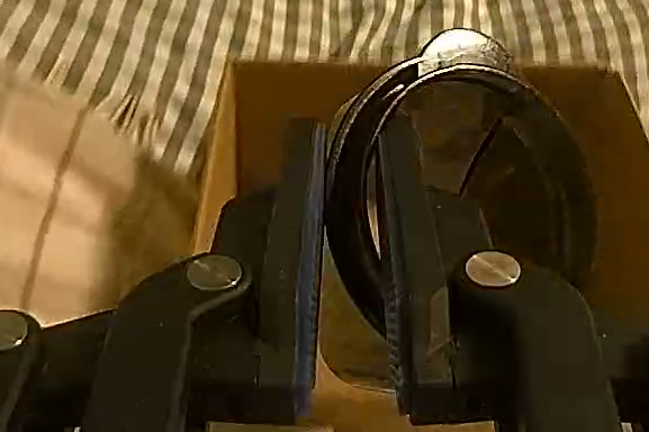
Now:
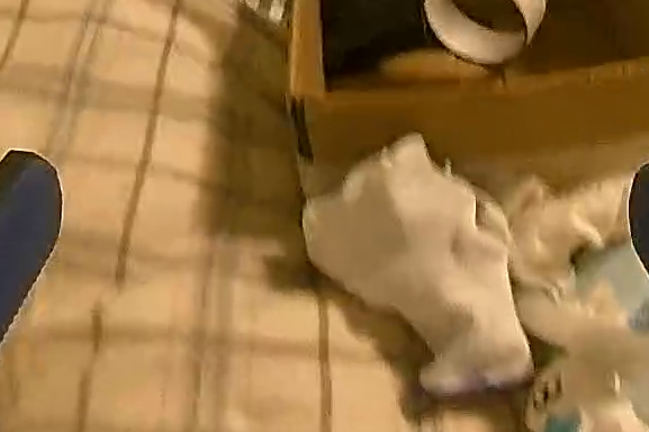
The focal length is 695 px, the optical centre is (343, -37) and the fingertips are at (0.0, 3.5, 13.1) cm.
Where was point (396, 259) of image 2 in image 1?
out of view
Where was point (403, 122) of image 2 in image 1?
[311, 405]
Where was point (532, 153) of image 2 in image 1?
out of view
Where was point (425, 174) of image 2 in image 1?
out of view
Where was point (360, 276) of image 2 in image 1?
out of view
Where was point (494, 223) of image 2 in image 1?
out of view
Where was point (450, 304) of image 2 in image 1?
out of view
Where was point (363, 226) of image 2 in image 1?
out of view
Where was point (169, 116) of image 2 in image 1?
[41, 306]
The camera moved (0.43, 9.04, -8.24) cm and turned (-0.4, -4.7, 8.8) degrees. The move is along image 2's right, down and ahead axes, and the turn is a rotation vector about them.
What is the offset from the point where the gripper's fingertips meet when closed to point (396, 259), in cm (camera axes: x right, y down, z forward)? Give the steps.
Match in image 1: out of view, so can't triangulate
Estimated depth ≈ 26.8 cm
Right of the camera ≈ 2.2 cm
Down from the camera ≈ 12.2 cm
Offset = (right, down, depth) - fingertips = (2.2, 12.2, 26.8) - (0.0, 3.5, 13.1) = (2.2, 8.7, 13.7) cm
If I closed now, would that point be between the fingertips? no
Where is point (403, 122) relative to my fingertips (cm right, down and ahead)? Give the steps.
Match in image 1: (311, 405)
Lens distortion: too large to triangulate
Estimated depth ≈ 29.9 cm
Right of the camera ≈ 2.6 cm
Down from the camera ≈ 7.0 cm
Offset = (right, down, depth) - fingertips = (2.6, 7.0, 29.9) - (0.0, 3.5, 13.1) = (2.6, 3.5, 16.8) cm
If I closed now, would that point be between the fingertips? no
